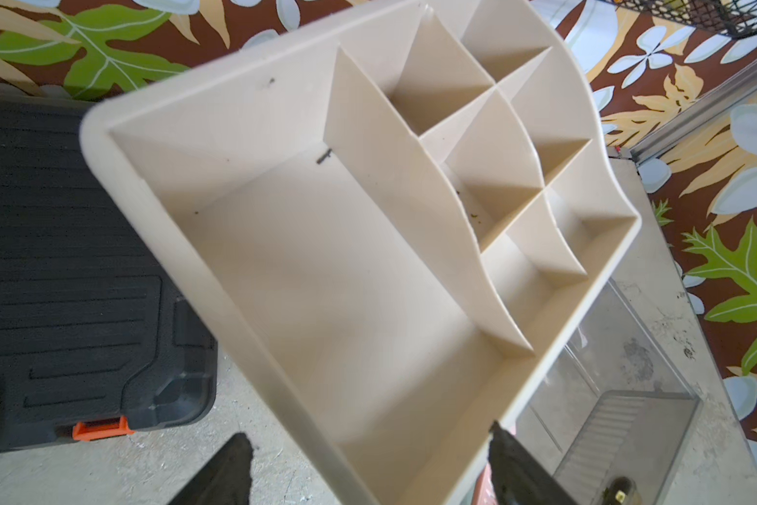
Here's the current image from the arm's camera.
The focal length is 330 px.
Question: Compute the x-y correction (end-effector frame, no approach) needed to point the gripper at the beige organizer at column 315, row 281.
Options: right: 27 mm, up: 16 mm | left: 27 mm, up: 16 mm
Answer: left: 27 mm, up: 16 mm

Question: Along the line the hand is pointing, how far ahead of the fingertips does the beige organizer lie?
Options: 30 mm | 65 mm | 6 mm | 13 mm
Answer: 65 mm

